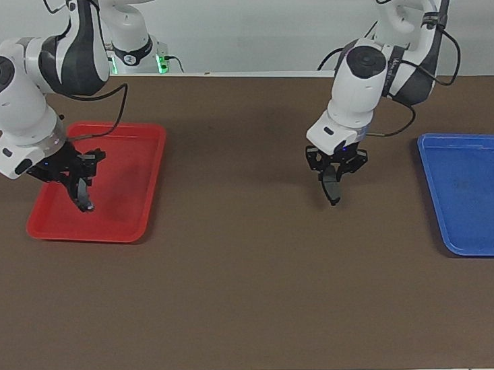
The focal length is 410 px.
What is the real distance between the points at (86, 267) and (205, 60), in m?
1.307
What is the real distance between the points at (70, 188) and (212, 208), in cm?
31.3
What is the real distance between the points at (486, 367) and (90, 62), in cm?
91.2
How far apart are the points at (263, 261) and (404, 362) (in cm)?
33.7
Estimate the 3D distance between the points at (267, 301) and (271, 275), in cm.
5.5
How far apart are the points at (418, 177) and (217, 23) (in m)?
1.182
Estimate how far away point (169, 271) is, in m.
0.892
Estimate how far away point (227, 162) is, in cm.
106.1
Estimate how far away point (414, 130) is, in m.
1.131
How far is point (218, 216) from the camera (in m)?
0.970
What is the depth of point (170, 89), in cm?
120.9
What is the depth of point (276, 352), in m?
0.802
